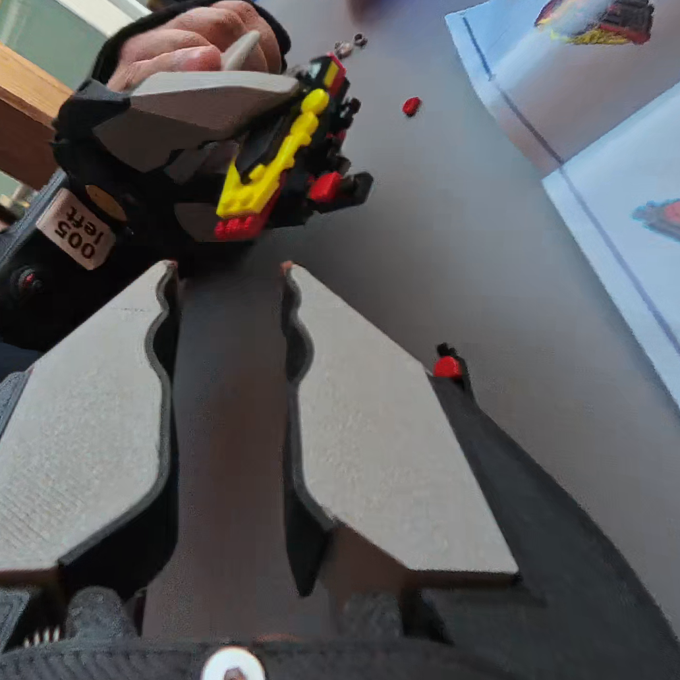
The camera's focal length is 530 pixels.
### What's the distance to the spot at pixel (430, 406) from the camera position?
The spot at pixel (430, 406) sits about 9 cm away.

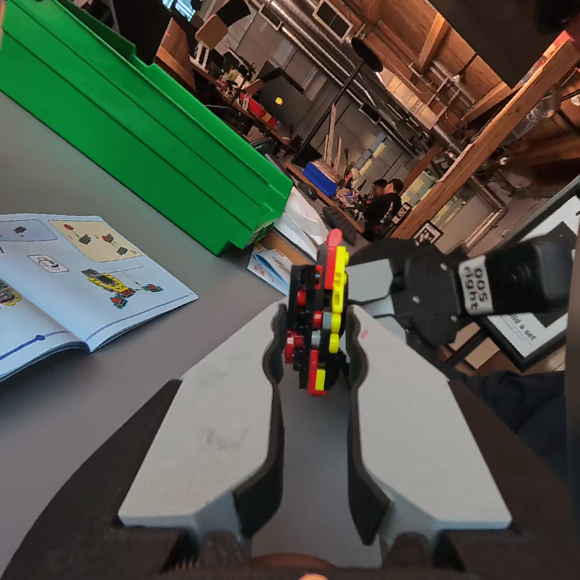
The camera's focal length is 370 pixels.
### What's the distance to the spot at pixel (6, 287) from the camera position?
The spot at pixel (6, 287) sits about 18 cm away.

